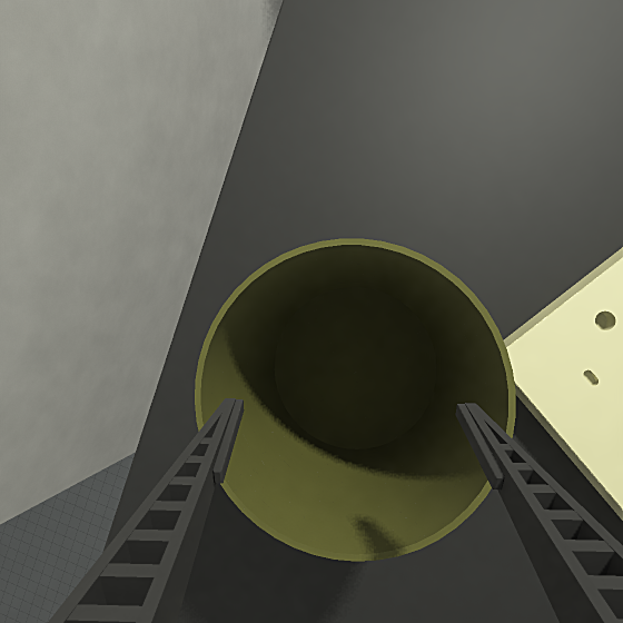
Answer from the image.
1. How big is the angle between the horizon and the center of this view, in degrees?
about 83°
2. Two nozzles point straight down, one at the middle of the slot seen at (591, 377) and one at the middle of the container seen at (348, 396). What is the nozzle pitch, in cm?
about 14.5 cm
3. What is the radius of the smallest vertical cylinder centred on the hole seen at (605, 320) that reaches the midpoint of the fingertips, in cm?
about 15.5 cm
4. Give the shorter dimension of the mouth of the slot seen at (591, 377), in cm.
about 0.6 cm
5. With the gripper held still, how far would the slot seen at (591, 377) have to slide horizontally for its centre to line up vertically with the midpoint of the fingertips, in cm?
about 14.3 cm
